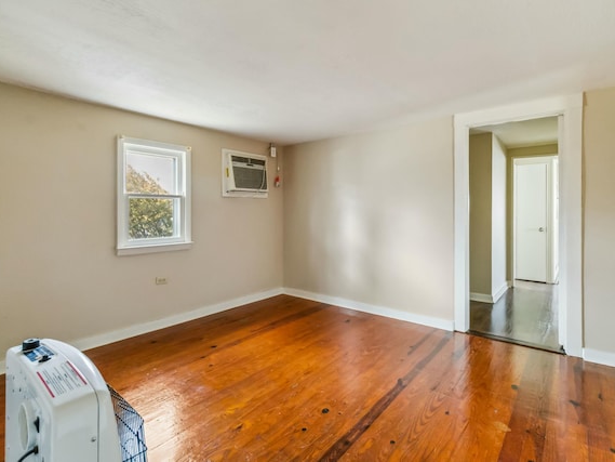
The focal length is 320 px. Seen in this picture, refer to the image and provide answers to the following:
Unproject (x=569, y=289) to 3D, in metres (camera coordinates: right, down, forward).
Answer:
(2.28, 0.51, 2.82)

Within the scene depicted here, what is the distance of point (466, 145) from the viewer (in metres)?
3.35

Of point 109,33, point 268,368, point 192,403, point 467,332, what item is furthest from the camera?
point 467,332

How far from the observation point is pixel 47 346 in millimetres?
998

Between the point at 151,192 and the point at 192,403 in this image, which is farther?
the point at 151,192

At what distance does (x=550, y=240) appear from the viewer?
570 cm

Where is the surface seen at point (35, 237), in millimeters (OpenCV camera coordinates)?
(-2286, 54, 2651)

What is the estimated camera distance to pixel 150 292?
3424 millimetres

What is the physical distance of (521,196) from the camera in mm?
5910

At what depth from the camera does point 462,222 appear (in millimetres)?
3367

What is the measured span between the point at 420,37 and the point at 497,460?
2.32m

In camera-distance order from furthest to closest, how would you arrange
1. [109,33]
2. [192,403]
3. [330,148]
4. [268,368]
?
[330,148] > [268,368] > [192,403] > [109,33]

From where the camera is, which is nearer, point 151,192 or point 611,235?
point 611,235

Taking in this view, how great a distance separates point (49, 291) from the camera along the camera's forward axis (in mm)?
2733

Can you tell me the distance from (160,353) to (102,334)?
669 millimetres

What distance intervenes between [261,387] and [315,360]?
589 millimetres

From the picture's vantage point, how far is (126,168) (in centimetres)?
325

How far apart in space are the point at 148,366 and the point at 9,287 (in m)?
1.27

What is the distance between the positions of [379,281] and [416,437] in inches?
90.0

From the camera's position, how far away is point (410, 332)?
11.1 feet

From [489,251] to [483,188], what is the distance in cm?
90

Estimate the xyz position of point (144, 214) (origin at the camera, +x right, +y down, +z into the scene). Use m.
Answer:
(-1.75, -0.17, 3.39)

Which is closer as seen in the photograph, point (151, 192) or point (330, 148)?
point (151, 192)
